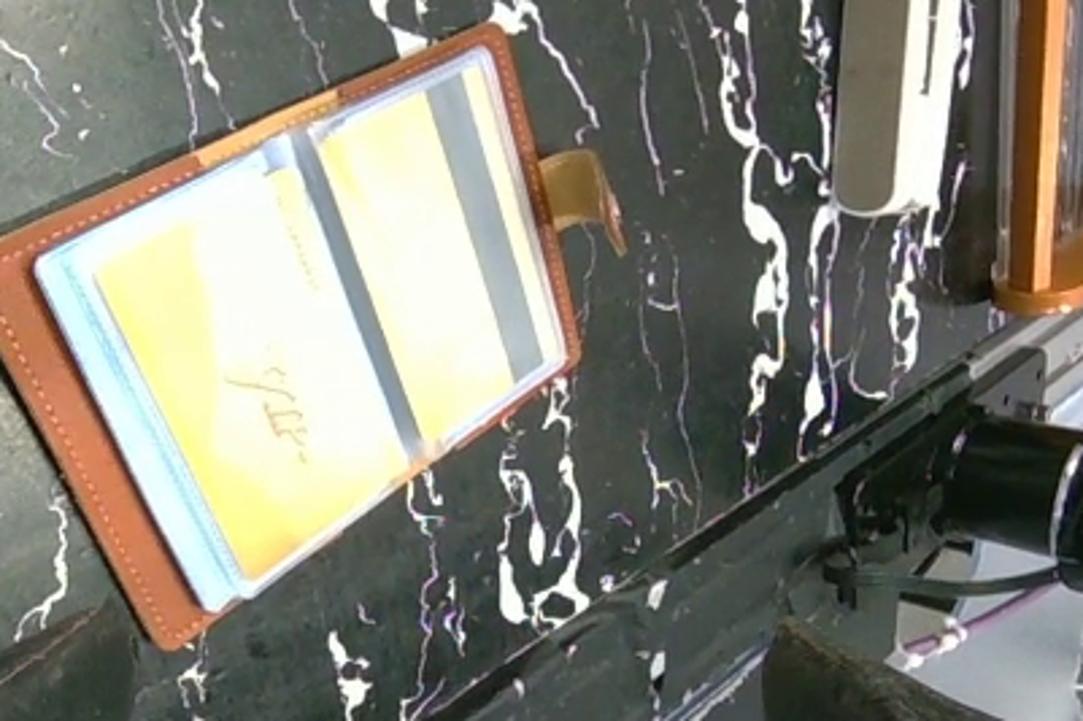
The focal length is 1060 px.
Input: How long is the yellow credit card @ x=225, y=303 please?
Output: 0.086 metres
